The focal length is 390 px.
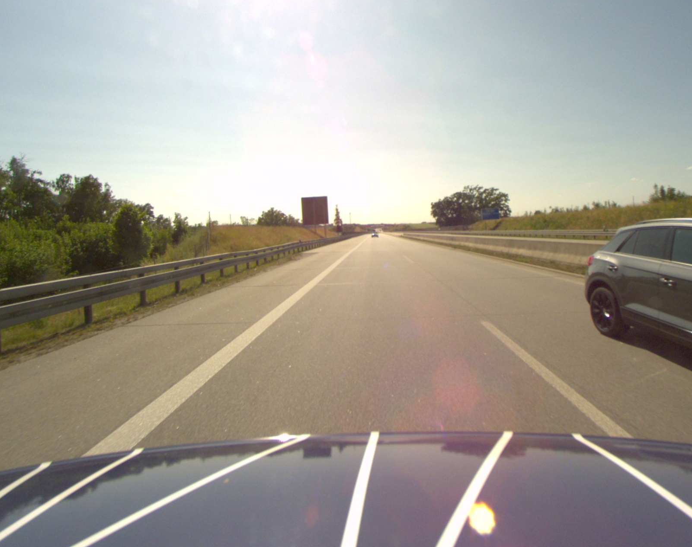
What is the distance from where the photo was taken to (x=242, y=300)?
10335 millimetres

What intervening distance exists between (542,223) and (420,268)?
47101 mm

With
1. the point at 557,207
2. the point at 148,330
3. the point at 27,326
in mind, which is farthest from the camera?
the point at 557,207

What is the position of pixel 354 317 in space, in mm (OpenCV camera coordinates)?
(181, 831, 7729)

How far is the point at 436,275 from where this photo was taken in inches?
552

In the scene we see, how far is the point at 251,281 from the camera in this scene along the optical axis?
14.2 m

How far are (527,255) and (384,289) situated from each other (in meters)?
10.1

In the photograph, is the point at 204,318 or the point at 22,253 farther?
the point at 22,253

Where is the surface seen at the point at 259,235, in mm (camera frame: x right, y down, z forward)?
(-8107, -3672, 38010)

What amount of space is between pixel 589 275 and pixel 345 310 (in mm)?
4652

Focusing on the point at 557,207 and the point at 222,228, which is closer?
the point at 222,228

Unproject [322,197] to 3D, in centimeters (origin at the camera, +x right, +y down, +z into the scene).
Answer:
(-448, -1544, 7901)

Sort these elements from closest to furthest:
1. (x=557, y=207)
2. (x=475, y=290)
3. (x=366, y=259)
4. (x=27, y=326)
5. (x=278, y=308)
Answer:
(x=27, y=326)
(x=278, y=308)
(x=475, y=290)
(x=366, y=259)
(x=557, y=207)

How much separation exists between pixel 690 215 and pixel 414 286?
3238 centimetres

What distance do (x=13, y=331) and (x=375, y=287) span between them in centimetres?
804

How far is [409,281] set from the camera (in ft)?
41.7

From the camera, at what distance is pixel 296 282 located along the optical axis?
44.3 ft

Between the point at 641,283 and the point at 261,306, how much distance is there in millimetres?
7382

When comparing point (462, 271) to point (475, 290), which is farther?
point (462, 271)

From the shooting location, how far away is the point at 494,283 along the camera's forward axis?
11.6 meters

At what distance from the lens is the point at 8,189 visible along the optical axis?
251 ft

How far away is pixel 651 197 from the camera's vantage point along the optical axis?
41.7m

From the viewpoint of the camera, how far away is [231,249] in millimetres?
29579
